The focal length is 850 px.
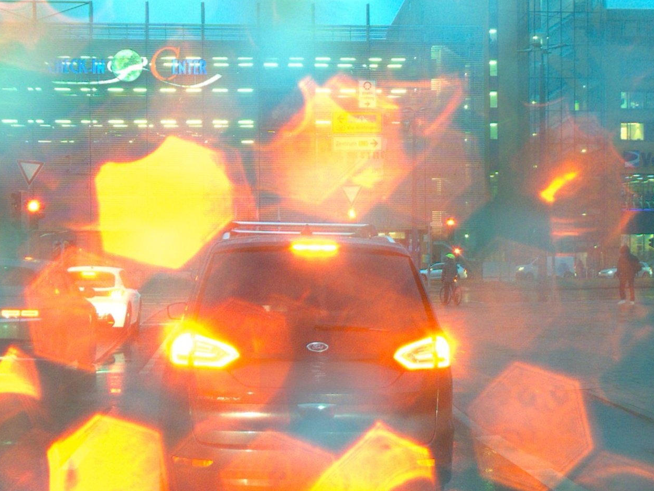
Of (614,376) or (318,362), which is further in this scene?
(614,376)

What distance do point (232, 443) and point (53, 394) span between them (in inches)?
233

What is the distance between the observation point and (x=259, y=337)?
15.5 ft

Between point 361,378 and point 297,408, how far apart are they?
0.39 m

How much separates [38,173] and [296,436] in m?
22.7

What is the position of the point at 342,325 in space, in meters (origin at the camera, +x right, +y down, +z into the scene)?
(0.09, 0.43, 4.72)

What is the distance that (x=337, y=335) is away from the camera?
4.74 m

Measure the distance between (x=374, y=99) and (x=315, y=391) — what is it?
23.4 metres

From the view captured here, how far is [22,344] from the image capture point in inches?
378

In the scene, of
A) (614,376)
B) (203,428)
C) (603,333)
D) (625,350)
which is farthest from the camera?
(603,333)

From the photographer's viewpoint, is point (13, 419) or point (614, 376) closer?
point (13, 419)

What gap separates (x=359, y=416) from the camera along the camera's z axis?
4.64 meters

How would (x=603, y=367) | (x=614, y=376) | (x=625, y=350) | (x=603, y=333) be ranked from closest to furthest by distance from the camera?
(x=614, y=376)
(x=603, y=367)
(x=625, y=350)
(x=603, y=333)

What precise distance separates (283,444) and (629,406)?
5777 mm

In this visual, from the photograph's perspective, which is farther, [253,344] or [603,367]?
[603,367]

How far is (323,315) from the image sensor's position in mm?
4707

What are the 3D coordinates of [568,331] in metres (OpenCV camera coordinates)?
(4.78, 1.63, 16.94)

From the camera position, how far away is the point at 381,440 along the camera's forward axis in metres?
4.65

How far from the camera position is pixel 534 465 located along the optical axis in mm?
6845

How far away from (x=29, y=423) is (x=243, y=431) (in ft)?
18.7

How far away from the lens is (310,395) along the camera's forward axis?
4.66 m

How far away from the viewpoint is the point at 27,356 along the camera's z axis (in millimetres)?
9623

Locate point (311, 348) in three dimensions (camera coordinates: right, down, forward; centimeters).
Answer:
(-9, 54, 469)
